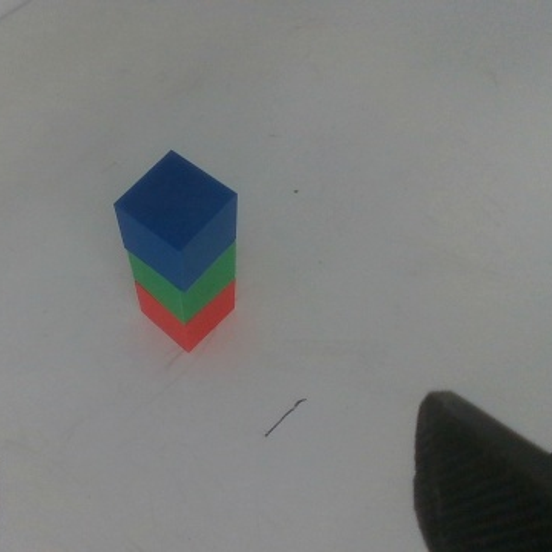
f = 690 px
Right now, the deep-blue cube seen at (177, 207) is 10.9 in from the gripper tips.
